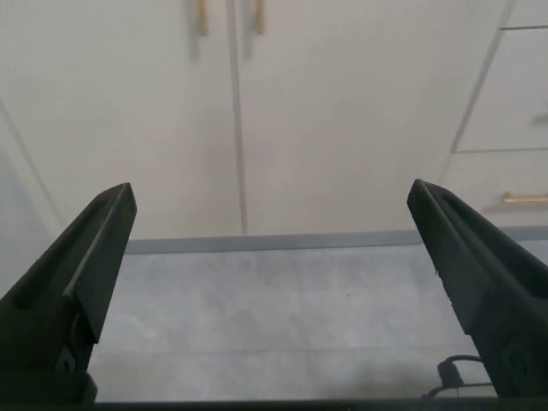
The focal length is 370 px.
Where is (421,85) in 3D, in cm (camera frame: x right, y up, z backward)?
(24.0, 19.7, -62.5)

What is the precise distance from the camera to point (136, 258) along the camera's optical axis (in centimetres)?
90.8

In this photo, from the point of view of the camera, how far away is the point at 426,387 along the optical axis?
2.344ft

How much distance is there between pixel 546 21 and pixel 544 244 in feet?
2.033

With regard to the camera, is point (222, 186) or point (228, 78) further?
point (222, 186)

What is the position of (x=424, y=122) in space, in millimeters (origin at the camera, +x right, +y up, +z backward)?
(263, 146, -675)

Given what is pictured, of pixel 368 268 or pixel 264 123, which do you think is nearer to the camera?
pixel 264 123

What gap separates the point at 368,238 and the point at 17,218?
0.781 metres

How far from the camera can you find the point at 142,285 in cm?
84.9

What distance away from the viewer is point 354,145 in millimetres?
693

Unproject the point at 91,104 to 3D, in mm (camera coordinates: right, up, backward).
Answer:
(-300, 167, -591)

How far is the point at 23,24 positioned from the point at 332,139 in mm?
514

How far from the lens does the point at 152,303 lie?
32.21 inches

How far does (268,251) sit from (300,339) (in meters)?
0.245

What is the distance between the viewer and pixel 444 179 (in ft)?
2.532

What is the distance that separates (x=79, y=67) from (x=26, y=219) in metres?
0.349

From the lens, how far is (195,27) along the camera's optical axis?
529 mm

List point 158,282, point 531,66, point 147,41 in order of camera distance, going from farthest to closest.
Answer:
point 158,282
point 531,66
point 147,41

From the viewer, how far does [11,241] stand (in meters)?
0.669

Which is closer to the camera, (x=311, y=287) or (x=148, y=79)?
(x=148, y=79)

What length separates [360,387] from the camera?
0.707 metres

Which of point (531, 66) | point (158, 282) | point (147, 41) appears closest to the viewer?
point (147, 41)

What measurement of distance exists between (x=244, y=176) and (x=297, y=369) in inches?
15.37
